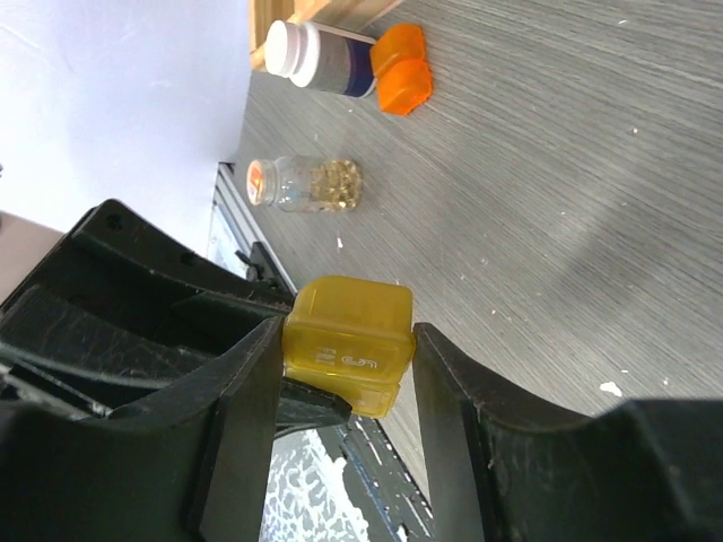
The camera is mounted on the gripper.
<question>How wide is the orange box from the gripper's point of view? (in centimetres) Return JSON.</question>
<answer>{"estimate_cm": 4.3}</answer>
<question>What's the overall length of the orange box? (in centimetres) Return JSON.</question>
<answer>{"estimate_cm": 6.3}</answer>
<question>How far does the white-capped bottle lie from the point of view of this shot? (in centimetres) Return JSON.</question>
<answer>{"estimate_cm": 34.6}</answer>
